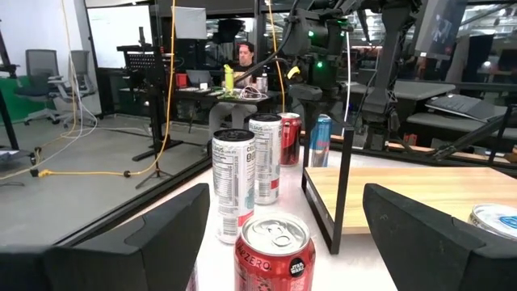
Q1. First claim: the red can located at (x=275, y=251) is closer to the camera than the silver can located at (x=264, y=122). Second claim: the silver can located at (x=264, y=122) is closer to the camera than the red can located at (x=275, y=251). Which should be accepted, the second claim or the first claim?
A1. the first claim

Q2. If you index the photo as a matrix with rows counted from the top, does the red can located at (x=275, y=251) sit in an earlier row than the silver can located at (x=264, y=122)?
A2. no

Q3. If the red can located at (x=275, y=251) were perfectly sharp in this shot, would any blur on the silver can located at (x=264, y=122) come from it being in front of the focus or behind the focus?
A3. behind the focus

